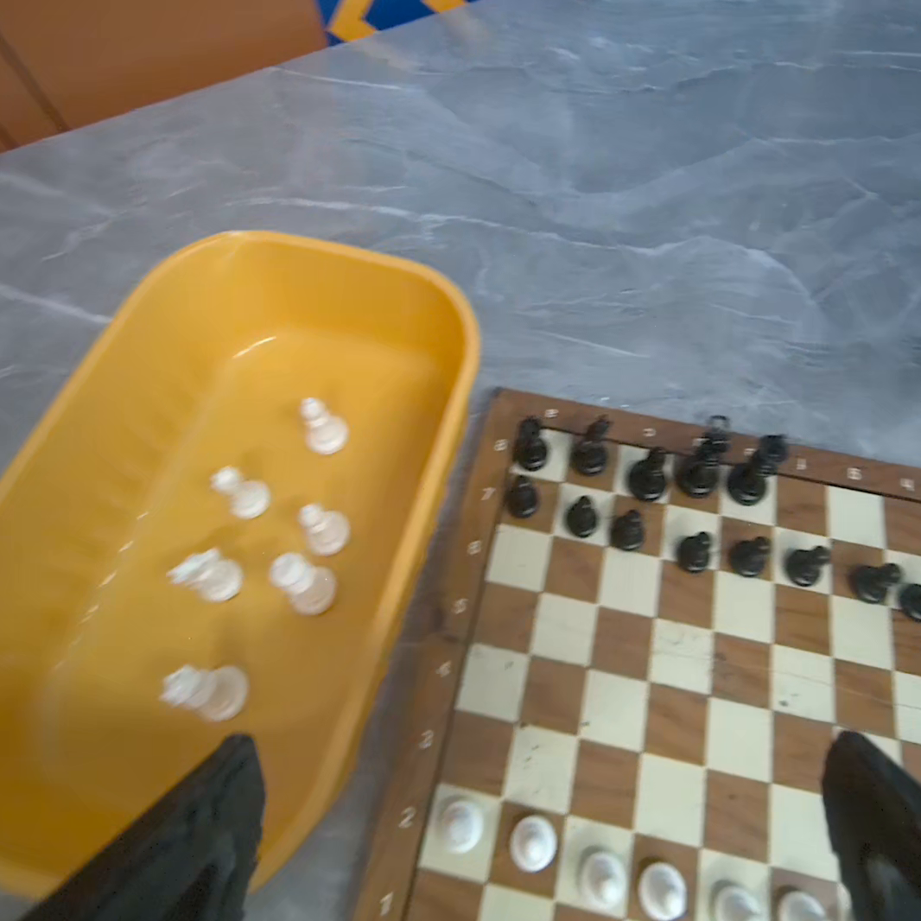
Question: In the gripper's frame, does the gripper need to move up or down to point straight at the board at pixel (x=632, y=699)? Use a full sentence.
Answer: In the gripper frame, the vertical direction toward the board at pixel (x=632, y=699) is down.

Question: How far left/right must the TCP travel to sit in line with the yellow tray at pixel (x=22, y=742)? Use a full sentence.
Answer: The side-to-side move that centers the gripper on the yellow tray at pixel (x=22, y=742) is 20.9 centimetres to the left.

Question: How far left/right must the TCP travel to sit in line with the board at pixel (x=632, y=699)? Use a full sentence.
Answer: The side-to-side move that centers the gripper on the board at pixel (x=632, y=699) is 3.8 centimetres to the right.

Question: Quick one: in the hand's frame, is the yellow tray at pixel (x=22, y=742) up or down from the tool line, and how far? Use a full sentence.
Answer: In the tool frame, the vertical correction needed to align with the yellow tray at pixel (x=22, y=742) is 12.1 centimetres down.

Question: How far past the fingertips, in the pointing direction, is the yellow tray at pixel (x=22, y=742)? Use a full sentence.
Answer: The yellow tray at pixel (x=22, y=742) lies ahead of the gripper tips, along the gripper axis, by 9.9 centimetres.

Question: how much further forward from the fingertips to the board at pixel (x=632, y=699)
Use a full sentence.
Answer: The fingertips would draw even with the board at pixel (x=632, y=699) after a forward move of 10.7 centimetres.

